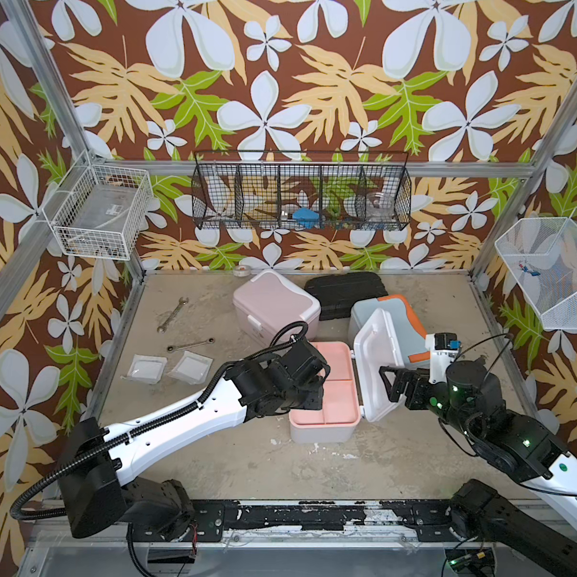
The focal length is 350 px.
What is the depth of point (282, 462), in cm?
84.2
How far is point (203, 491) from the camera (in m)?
0.805
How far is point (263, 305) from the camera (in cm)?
94.3
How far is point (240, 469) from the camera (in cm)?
83.3
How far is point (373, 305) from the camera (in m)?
0.953
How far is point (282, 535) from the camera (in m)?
0.744
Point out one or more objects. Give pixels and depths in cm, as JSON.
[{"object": "black base rail", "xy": [209, 520], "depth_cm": 76.0}, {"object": "small steel wrench", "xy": [170, 349], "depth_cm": 103.7}, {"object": "large steel wrench", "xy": [160, 329], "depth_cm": 108.3}, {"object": "black plastic case", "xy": [335, 301], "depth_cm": 98.2}]
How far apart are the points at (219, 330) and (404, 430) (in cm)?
59.6
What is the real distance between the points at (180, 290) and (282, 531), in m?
0.781
